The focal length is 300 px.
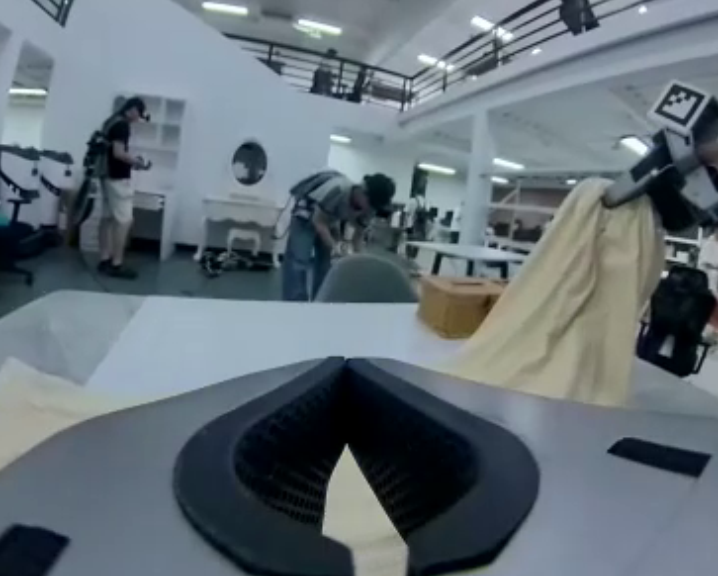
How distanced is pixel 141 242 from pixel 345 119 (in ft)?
13.597

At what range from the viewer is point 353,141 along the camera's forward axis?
606.9 centimetres

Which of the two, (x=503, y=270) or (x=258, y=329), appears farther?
(x=503, y=270)

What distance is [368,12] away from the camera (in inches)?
215.99

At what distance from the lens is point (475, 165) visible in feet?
11.620

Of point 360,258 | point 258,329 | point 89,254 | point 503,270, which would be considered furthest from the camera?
point 89,254

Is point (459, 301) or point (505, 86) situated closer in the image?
point (459, 301)

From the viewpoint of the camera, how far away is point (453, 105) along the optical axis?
12.501 ft

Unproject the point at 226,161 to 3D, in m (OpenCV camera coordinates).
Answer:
(-1.682, -1.542, 3.320)

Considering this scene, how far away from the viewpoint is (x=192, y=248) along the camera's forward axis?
360.0cm

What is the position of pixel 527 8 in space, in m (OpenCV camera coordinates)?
(2.228, -3.314, 2.444)

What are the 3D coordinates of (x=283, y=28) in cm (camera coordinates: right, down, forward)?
(-206.2, -705.5, 611.5)

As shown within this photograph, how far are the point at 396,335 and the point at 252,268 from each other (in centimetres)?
305.8

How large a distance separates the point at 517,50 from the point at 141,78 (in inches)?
199.05

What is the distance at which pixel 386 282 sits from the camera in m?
1.045

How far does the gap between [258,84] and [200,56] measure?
841mm

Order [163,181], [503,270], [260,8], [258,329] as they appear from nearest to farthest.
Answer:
[258,329]
[503,270]
[163,181]
[260,8]

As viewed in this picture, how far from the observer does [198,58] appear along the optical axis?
2708 mm

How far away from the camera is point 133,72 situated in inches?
96.90

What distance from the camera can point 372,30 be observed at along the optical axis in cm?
629.9

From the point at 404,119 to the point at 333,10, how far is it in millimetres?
4031

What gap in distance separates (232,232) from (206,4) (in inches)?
277.08

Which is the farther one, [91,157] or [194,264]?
[194,264]
